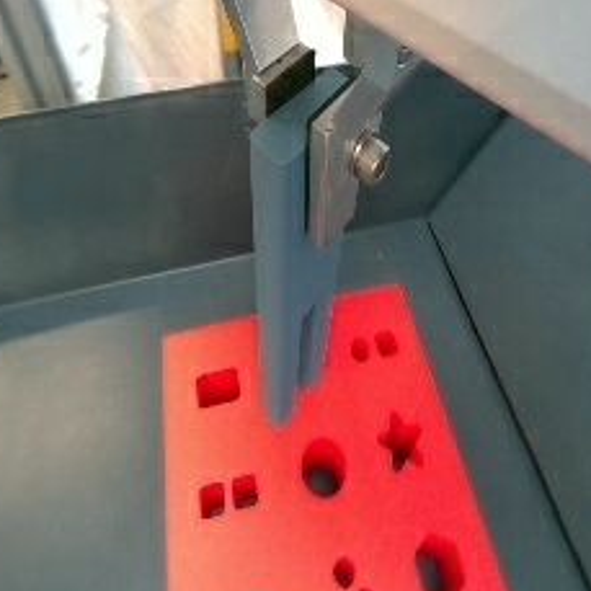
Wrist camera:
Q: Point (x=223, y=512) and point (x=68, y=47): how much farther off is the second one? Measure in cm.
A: 6.6 cm.
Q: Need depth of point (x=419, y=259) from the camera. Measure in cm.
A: 47.5 cm.
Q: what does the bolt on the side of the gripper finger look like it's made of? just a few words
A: shiny silver metal
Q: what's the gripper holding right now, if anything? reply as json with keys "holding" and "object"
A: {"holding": true, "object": "blue-grey two-pronged piece"}
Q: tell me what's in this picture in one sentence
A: a metal gripper holds a blue-grey two-pronged piece over a red board with variously shaped holes, inside a grey bin.
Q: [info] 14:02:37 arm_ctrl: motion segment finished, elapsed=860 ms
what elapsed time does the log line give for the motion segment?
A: the log gives an elapsed time of 860 ms.
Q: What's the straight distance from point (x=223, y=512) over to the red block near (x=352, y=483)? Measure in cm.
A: 10.4 cm.
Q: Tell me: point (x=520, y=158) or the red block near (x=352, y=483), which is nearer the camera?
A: The red block near (x=352, y=483).
